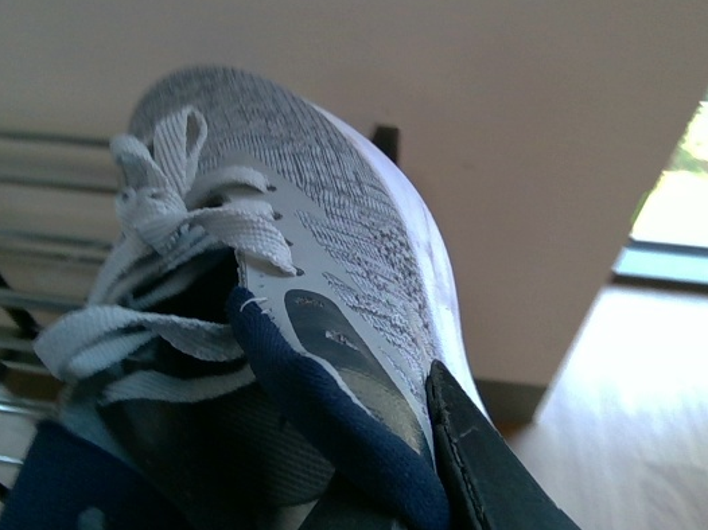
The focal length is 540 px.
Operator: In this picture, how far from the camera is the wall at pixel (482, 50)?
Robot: approximately 16.6 in
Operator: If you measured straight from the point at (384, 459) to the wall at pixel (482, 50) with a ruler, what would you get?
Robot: approximately 16.4 in
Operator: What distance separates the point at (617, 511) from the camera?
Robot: approximately 29.9 in
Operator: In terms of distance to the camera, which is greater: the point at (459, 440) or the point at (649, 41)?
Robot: the point at (649, 41)
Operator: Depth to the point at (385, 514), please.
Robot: approximately 2.4 in
